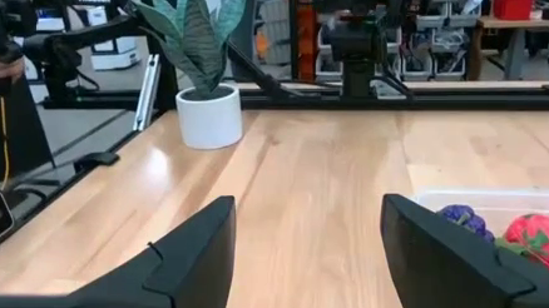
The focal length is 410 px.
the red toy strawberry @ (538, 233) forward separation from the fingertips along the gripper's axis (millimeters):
155
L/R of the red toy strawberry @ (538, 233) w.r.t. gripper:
right
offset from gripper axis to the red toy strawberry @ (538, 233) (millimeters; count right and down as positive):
[185, 110]
